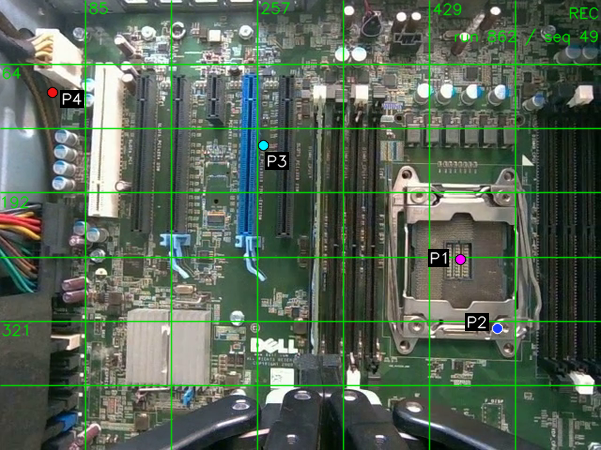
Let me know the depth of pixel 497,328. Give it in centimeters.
About 19.7 cm.
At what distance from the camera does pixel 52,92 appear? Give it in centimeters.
About 21.2 cm.
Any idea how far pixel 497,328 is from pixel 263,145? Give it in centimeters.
About 16.4 cm.
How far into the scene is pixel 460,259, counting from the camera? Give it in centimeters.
About 20.3 cm.
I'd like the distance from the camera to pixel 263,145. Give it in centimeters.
About 21.3 cm.
